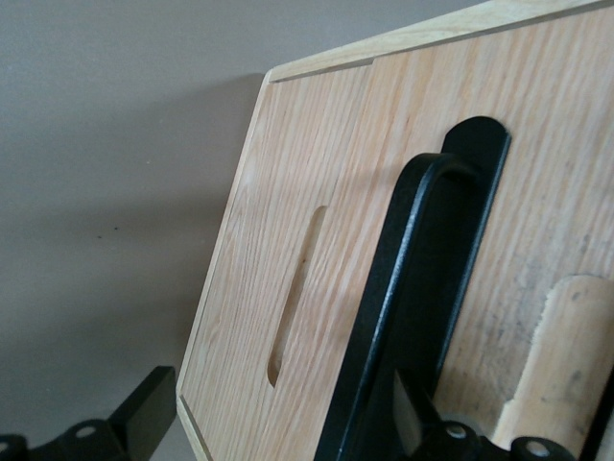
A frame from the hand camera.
What's the sideways correction so the jaws line up with the handle at (412, 289)?
[A] 4.9cm right
[B] 4.9cm left
=> [A]
